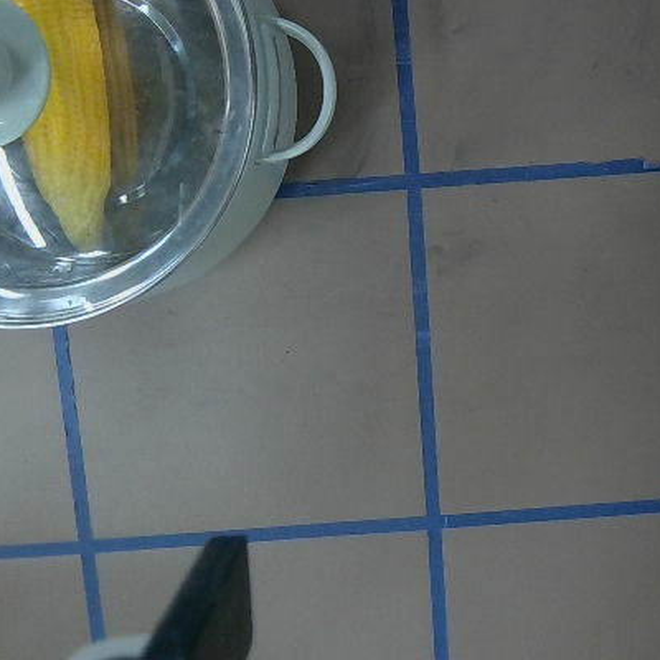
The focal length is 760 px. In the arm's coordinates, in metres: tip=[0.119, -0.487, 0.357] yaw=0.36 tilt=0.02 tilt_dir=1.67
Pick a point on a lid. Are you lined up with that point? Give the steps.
Lid: pixel (169, 165)
Spot straight below the gripper: (437, 310)
Gap right in the picture ≈ -0.150 m
Gap up in the picture ≈ 0.095 m
Picture right, in the arm's axes = (cos(yaw), sin(yaw)) = (cos(0.36), sin(0.36)) = (0.936, 0.352)
Picture up, in the arm's axes = (-sin(yaw), cos(yaw)) = (-0.352, 0.936)
Move = gap right * picture right + gap up * picture up = -0.150 * (0.936, 0.352) + 0.095 * (-0.352, 0.936) = (-0.174, 0.036) m
New position = tip + move = (0.119, -0.487) + (-0.174, 0.036) = (-0.055, -0.451) m
Length of the move = sqrt((-0.174)^2 + 0.036^2) = 0.178 m
Lined up (within 0.02 m)? 0.178 >= 0.02, so no
